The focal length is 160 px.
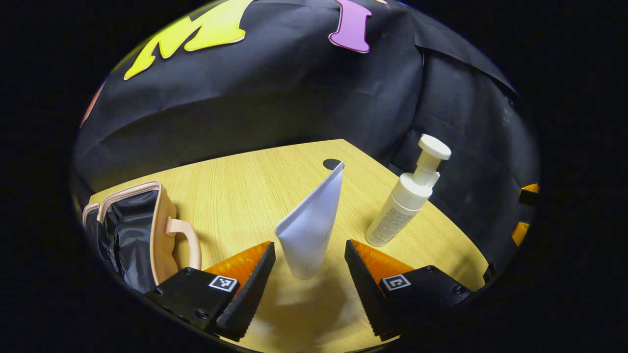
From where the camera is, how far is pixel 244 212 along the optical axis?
23.4cm

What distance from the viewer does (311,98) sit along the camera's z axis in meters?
0.346

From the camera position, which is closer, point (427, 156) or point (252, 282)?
point (252, 282)

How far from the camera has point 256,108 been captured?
0.303m

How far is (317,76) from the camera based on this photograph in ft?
1.012

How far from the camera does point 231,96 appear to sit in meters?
0.256

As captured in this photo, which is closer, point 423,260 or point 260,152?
point 423,260

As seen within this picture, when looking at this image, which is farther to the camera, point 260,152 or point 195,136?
point 260,152

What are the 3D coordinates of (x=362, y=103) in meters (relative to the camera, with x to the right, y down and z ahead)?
(0.154, -0.266, 0.414)

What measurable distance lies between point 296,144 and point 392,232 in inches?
14.12

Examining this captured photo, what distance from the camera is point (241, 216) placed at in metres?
0.225

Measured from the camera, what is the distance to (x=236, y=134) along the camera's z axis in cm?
32.7

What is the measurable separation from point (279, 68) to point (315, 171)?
286 millimetres

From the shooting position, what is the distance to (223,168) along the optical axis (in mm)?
314

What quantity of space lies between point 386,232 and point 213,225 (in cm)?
25.6

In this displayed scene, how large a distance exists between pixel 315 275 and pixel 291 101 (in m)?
0.394

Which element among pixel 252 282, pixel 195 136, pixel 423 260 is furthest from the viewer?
pixel 195 136

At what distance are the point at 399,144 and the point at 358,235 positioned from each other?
52.4 cm

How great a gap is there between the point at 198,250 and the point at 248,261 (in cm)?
6.9

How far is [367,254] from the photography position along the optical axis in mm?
108

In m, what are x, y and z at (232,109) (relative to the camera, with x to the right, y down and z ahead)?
(-0.177, -0.172, 0.278)

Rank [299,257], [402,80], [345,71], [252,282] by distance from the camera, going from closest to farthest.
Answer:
[252,282]
[299,257]
[345,71]
[402,80]

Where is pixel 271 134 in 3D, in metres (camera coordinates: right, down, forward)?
(-0.107, -0.129, 0.373)
